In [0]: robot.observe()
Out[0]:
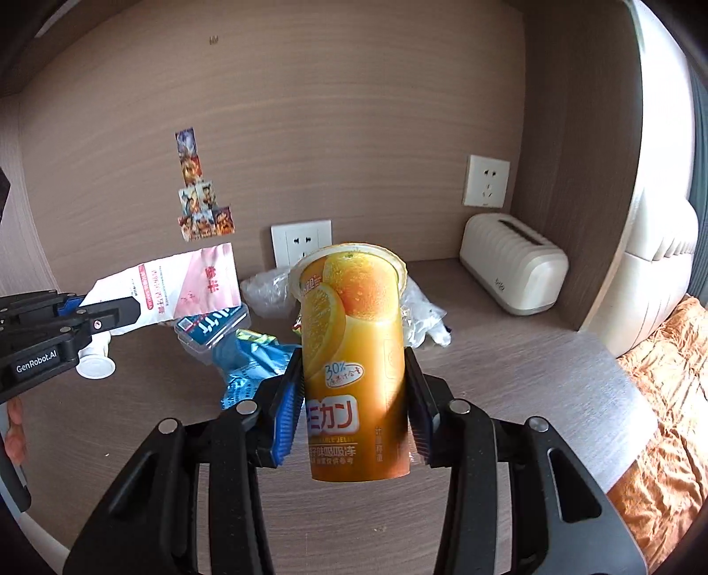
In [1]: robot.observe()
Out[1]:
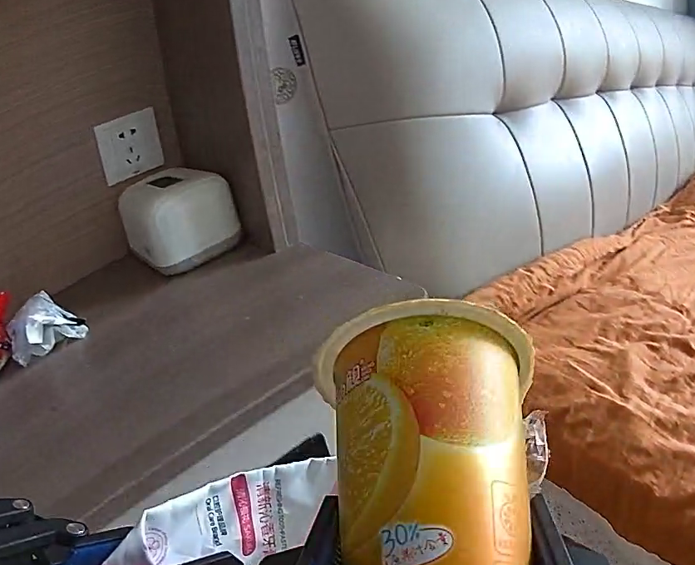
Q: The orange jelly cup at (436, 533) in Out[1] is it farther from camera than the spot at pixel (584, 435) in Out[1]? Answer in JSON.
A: {"answer": false}
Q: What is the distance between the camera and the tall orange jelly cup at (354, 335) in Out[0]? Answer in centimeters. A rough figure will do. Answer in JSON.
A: {"answer_cm": 9}
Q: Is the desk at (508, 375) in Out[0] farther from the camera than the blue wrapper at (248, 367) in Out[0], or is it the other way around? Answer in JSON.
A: {"answer": "desk"}
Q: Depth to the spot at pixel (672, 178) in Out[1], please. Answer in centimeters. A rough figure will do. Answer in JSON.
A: {"answer_cm": 120}
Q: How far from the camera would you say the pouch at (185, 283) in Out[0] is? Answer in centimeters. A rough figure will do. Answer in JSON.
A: {"answer_cm": 18}
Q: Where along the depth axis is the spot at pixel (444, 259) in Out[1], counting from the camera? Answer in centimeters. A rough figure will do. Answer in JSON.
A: {"answer_cm": 76}
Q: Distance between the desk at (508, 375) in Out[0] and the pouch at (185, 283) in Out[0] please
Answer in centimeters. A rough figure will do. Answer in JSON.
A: {"answer_cm": 32}
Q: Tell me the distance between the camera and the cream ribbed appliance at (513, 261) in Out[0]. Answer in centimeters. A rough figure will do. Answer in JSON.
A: {"answer_cm": 31}
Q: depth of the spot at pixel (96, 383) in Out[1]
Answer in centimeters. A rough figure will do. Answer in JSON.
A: {"answer_cm": 40}
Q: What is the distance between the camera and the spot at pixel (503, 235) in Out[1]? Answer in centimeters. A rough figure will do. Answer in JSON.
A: {"answer_cm": 80}
